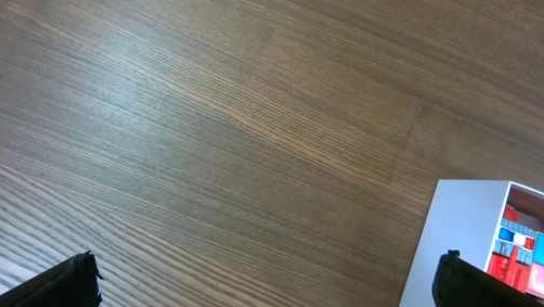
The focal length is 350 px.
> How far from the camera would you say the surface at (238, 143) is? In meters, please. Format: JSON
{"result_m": 0.327}
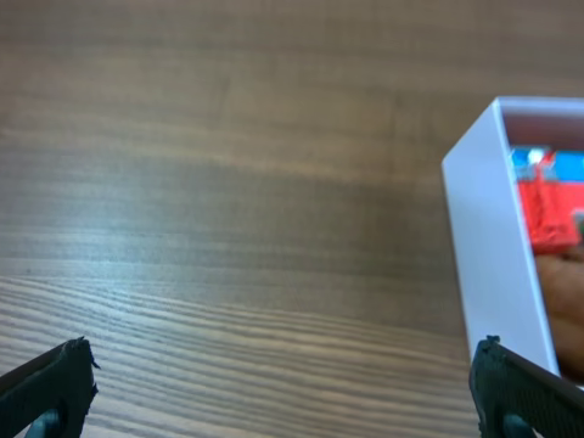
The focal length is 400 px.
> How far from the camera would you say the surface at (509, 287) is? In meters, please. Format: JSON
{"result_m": 0.259}
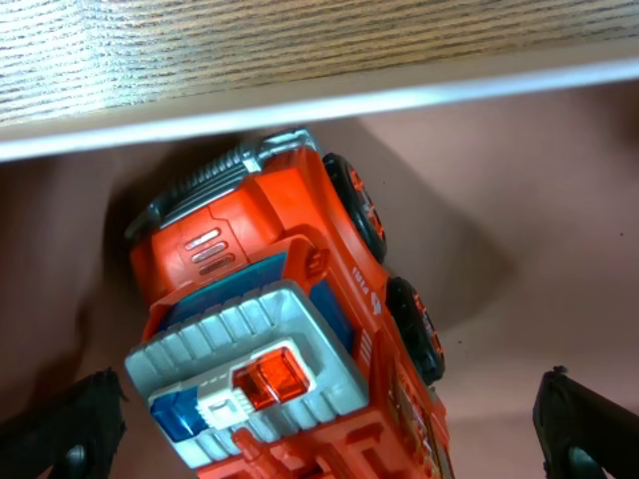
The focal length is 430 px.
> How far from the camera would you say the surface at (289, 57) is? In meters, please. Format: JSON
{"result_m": 0.122}
